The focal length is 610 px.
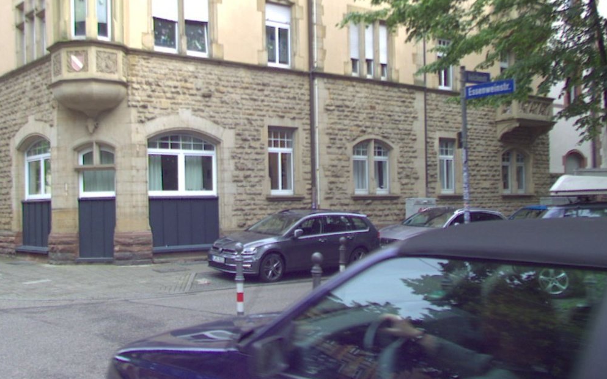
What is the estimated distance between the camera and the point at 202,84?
647 inches

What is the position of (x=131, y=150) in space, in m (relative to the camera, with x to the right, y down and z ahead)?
(-4.36, -0.97, 15.12)

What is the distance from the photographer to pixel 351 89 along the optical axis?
19.7m

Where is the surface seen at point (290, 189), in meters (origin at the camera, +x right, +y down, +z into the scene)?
(-0.40, 0.01, 18.46)

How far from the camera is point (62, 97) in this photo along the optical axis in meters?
14.4

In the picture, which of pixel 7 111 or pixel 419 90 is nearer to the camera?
pixel 7 111

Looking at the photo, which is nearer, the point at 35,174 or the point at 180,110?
the point at 180,110

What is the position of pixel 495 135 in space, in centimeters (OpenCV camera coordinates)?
(735, -201, 2441)

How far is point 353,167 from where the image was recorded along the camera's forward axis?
19.9m

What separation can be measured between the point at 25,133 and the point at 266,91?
695 cm

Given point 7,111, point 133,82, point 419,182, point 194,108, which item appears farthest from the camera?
point 419,182

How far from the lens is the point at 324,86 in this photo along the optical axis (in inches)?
747

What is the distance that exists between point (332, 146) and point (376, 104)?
2.46 metres

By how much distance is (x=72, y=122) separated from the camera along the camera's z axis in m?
15.2

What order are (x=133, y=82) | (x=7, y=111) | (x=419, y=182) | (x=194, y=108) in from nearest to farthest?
1. (x=133, y=82)
2. (x=194, y=108)
3. (x=7, y=111)
4. (x=419, y=182)

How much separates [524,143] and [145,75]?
16.5 meters

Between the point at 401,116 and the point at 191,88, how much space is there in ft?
26.3

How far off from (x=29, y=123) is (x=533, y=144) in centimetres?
1957

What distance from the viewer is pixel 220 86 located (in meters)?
16.8

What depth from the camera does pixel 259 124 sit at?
17.5m

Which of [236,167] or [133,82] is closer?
[133,82]

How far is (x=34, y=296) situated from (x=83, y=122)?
18.2 ft

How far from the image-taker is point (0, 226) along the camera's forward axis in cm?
1781
